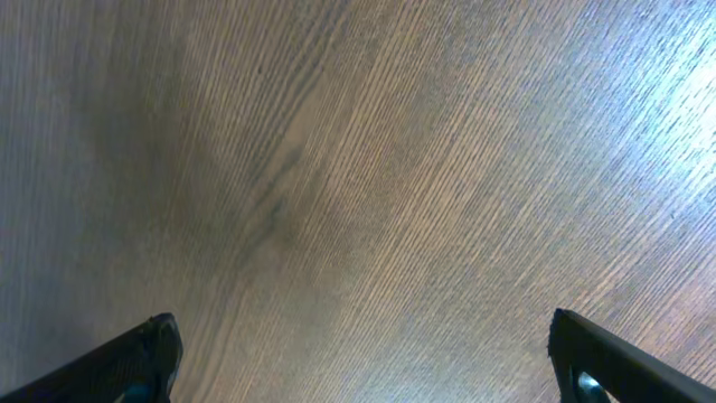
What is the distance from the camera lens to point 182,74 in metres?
0.214

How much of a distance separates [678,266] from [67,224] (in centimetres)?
39.0

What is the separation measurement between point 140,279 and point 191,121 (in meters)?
0.131

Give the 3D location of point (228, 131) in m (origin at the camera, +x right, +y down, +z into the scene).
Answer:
(-0.076, -0.041, 0.218)

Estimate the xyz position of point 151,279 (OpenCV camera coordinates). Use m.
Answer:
(-0.149, 0.058, 0.265)

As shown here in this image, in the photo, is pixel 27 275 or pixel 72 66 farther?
pixel 27 275

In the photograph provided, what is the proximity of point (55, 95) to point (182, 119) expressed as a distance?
3.78 inches

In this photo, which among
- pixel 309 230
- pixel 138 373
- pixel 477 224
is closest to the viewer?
pixel 138 373

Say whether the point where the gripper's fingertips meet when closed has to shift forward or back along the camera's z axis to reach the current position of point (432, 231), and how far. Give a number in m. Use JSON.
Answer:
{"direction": "forward", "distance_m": 0.113}

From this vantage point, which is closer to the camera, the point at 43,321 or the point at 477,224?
the point at 477,224

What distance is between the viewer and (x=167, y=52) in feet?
0.697

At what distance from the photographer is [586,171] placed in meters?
0.182

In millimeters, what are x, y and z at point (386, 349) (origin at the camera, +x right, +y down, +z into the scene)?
(21, 98, 237)

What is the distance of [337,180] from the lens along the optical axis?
212 millimetres

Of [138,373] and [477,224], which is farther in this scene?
[477,224]

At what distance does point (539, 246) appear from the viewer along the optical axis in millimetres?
197

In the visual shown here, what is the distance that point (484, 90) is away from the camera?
182 millimetres

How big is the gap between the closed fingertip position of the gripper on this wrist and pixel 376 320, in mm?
145

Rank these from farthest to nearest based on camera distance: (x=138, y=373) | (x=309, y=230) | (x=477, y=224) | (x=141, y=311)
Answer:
1. (x=141, y=311)
2. (x=309, y=230)
3. (x=477, y=224)
4. (x=138, y=373)

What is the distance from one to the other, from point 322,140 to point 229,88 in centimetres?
6.3

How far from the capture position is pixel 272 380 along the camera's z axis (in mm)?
266

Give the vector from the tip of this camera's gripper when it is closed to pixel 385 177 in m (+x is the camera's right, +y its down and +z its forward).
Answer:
(0.017, -0.048, 0.110)

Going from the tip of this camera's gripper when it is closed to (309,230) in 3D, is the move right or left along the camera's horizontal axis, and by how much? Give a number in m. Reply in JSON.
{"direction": "left", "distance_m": 0.028}

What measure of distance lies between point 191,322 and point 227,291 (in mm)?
45

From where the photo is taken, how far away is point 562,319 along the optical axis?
0.289 feet

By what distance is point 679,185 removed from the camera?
174mm

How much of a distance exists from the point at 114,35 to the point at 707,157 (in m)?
0.324
